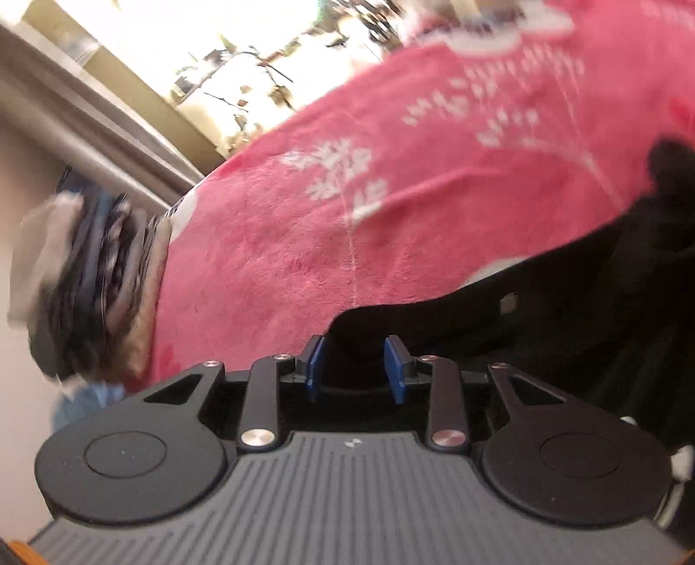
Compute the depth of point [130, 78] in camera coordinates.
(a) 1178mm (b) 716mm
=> a
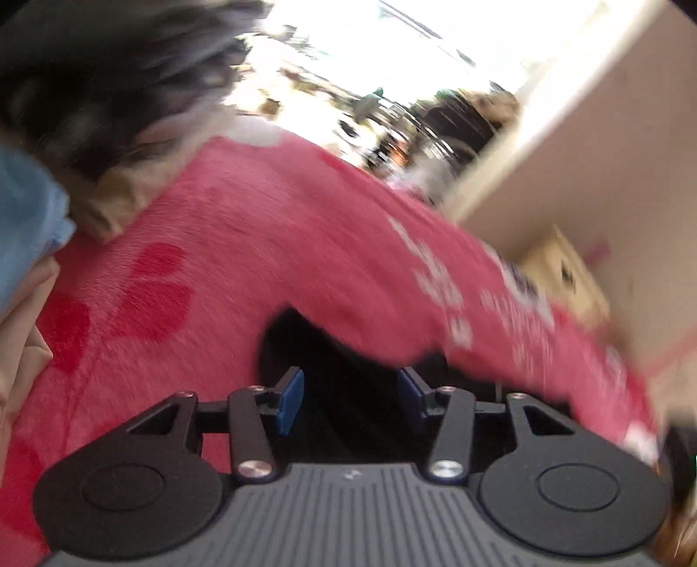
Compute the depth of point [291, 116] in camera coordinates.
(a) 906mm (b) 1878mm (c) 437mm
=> b
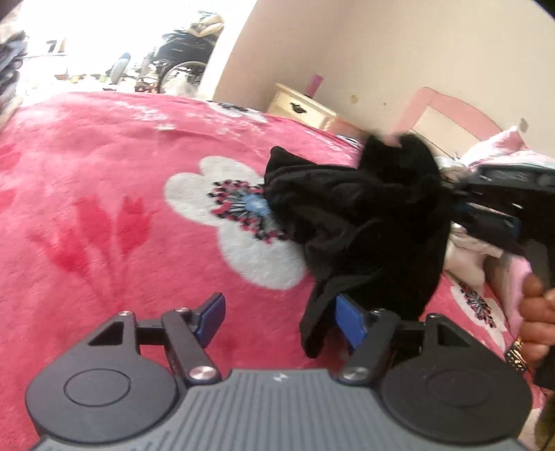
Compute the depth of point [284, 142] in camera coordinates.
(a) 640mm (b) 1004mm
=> a
